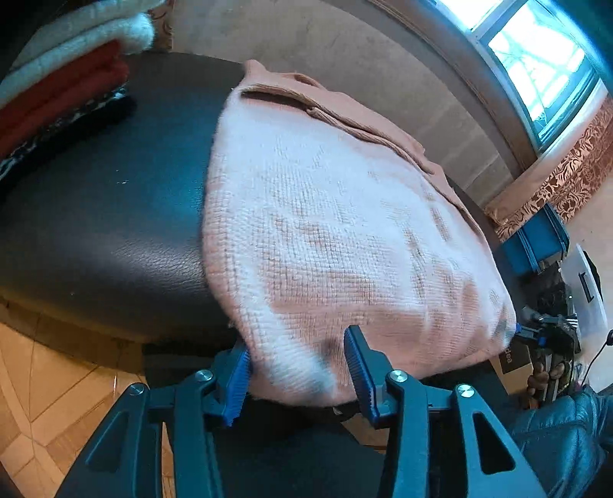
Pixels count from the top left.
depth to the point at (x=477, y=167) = 26 in.
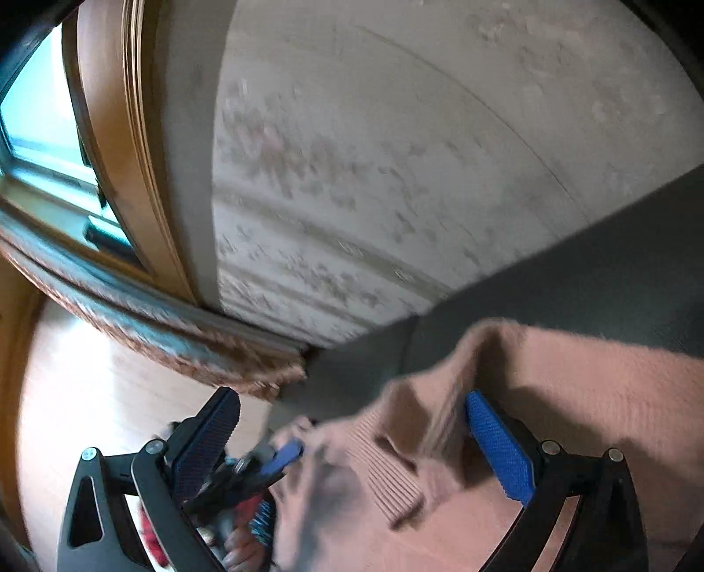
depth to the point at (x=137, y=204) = 10 in.
